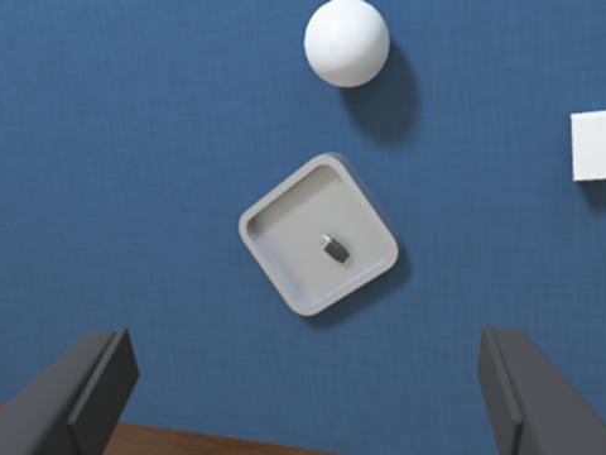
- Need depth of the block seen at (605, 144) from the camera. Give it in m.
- about 0.331 m
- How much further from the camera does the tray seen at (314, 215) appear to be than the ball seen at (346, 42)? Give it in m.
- about 0.101 m
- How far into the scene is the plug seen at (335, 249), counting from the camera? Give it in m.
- about 0.442 m
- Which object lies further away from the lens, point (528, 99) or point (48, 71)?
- point (48, 71)
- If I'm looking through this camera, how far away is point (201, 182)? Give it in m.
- about 0.491 m
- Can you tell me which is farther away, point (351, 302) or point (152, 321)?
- point (152, 321)
